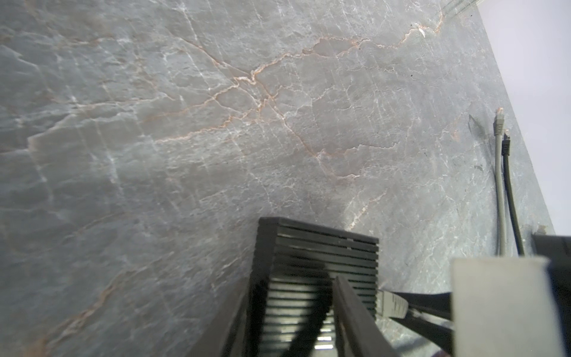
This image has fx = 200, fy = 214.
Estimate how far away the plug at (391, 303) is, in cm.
12.5
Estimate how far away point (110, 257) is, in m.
0.08
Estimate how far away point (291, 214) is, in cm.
12.6
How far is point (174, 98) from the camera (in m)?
0.11
